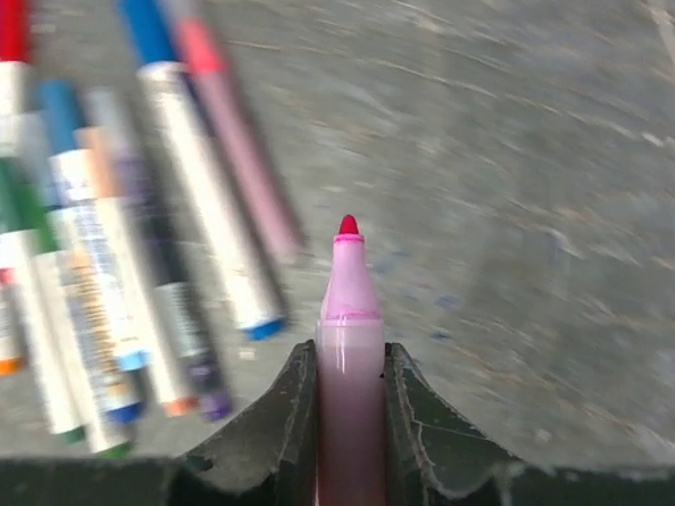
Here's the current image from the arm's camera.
- So how far away from us is the pink pen at <348, 296> in this picture, in mm?
- Its depth is about 127 mm.
